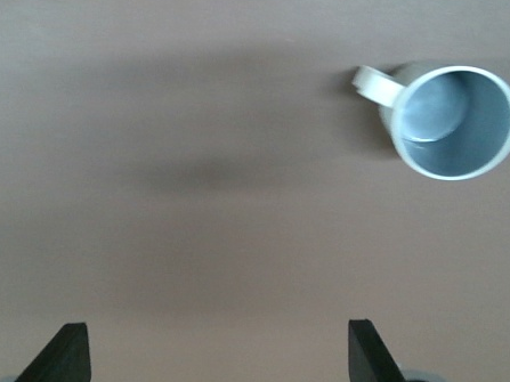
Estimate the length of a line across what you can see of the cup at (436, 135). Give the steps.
Physical span: about 8.2 cm
Opposite edges: (436, 64), (436, 178)
Apparent span = 178 - 64 = 114 px
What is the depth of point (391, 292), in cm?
45.2
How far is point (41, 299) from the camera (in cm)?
52.4
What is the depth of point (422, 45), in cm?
37.6
